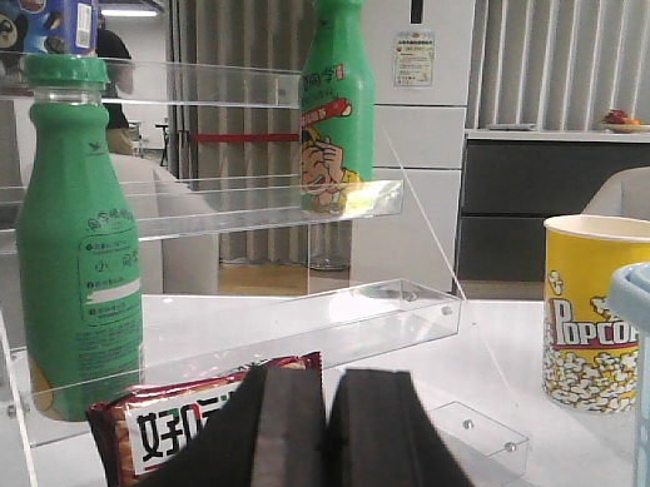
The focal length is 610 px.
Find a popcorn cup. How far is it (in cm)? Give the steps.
Location: (589, 343)
Opposite edges: (599, 412), (614, 216)
Size in pixels = √((614 − 599)² + (412 − 216)²) = 197 px
Physical size ≈ 19.8 cm
Distance = focal length × physical size ÷ size in pixels = 610 × 19.8 ÷ 197 = 61.3 cm
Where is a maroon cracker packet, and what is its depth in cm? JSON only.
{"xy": [142, 428], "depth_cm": 32.6}
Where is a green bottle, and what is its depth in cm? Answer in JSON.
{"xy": [77, 228], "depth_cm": 33.3}
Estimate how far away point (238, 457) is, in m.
0.081
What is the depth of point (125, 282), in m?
0.354
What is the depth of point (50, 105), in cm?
33.3
